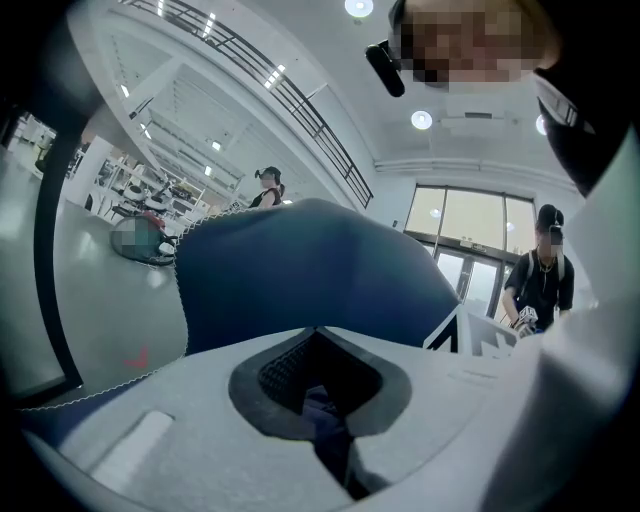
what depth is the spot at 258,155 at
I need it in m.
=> 3.260 m
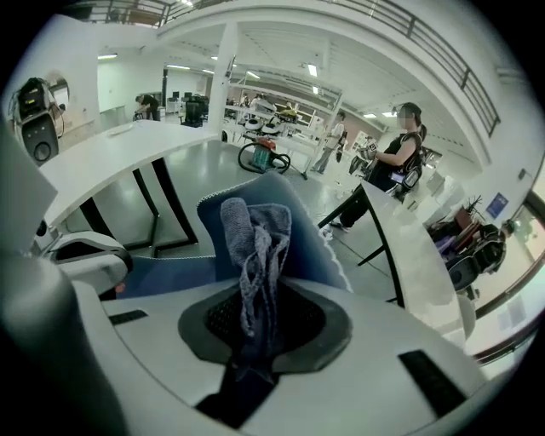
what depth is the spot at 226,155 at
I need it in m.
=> 2.080 m
